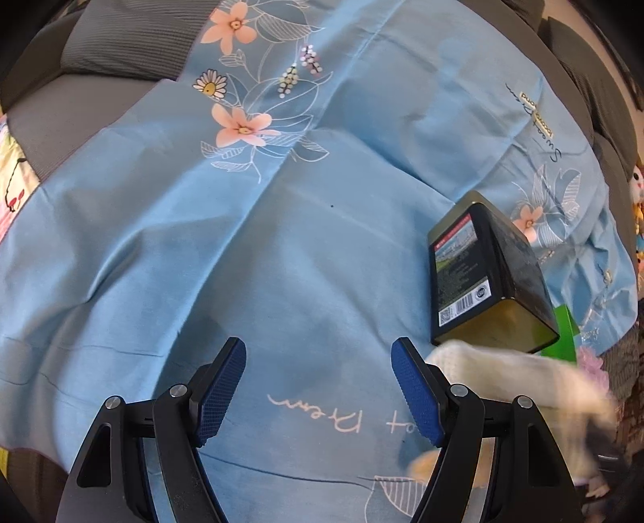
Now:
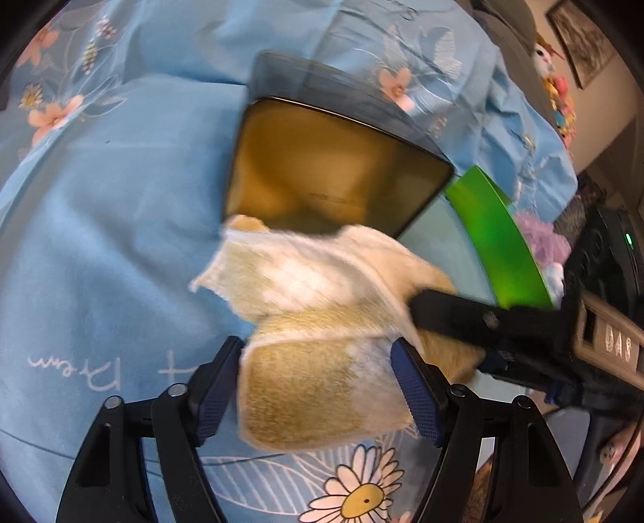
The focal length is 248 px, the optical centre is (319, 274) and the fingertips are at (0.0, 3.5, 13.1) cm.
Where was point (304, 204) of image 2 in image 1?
[475, 331]
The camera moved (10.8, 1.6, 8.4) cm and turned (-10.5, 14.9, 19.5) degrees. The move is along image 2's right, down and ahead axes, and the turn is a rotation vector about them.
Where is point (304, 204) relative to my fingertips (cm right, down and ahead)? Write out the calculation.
Match in image 1: (475, 331)
Lens distortion: too large to triangulate
Depth ~ 13.0 cm
Right of the camera = (x - centre x) * depth / focal length = (304 - 319) * 13.0 / 248 = -0.8 cm
Down from the camera = (y - centre y) * depth / focal length = (204 - 274) * 13.0 / 248 = -3.7 cm
Offset = (right, down, depth) - fingertips = (-0.8, -3.7, 13.0) - (0.0, 3.5, 13.1) = (-0.8, -7.2, -0.1) cm
Between the fingers? no
